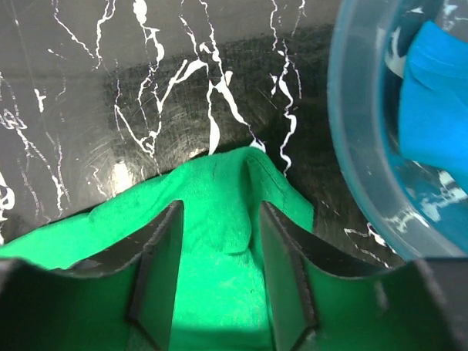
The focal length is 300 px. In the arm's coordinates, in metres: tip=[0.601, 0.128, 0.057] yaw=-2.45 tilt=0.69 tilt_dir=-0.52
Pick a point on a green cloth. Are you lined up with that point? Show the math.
Green cloth: at (220, 314)
Going straight down, the gripper lands at: (231, 195)
Offset right in the image ≈ -0.013 m
Offset up in the image ≈ -0.094 m
Image right, in the arm's axes = (cos(yaw), sin(yaw)) = (cos(-2.45), sin(-2.45)) = (-0.770, -0.638)
Image up, in the arm's axes = (-sin(yaw), cos(yaw)) = (0.638, -0.770)
Move = offset right × image right + offset up × image up = -0.013 × (-0.770, -0.638) + (-0.094) × (0.638, -0.770) = (-0.050, 0.081) m
Target = tip + move = (0.601, 0.128) + (-0.050, 0.081) = (0.551, 0.209) m
Length of the move = √((-0.050)² + 0.081²) = 0.095 m
Lined up (within 0.02 m)? 0.095 ≥ 0.02, so no
